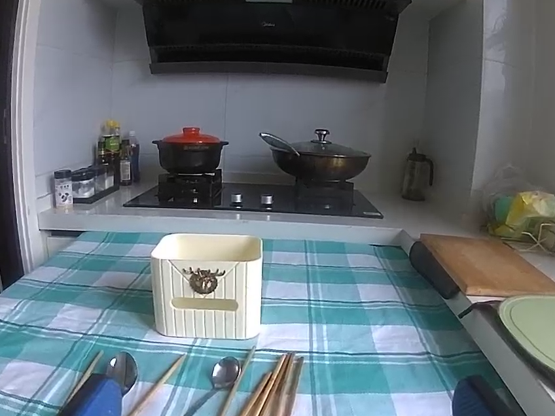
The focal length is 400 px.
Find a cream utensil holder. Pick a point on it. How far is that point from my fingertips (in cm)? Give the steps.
Where the fingertips would meet: pixel (288, 367), depth ≈ 12.9 cm
Cream utensil holder: pixel (206, 280), depth ≈ 55.4 cm
Forward = object depth − fingertip depth = 55.4 − 12.9 = 42.5 cm
Right of the fingertips ≈ -11.1 cm
Down from the fingertips ≈ -0.3 cm
Total distance = √(forward² + right² + down²) = √(42.5² + (-11.1)² + (-0.3)²) = 43.9 cm
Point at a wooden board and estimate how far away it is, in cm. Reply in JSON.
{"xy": [482, 266], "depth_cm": 70.9}
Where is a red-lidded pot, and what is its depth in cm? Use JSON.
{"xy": [192, 151], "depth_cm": 119.7}
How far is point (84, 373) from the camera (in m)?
0.465
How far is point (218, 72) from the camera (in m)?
1.427
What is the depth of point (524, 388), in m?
0.416
